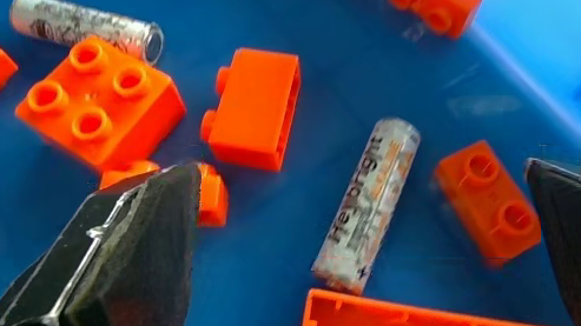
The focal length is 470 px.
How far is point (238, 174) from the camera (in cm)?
13.4
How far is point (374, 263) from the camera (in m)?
0.125
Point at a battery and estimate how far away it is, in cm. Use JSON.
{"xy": [350, 250], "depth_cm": 11.6}
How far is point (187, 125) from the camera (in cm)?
14.2
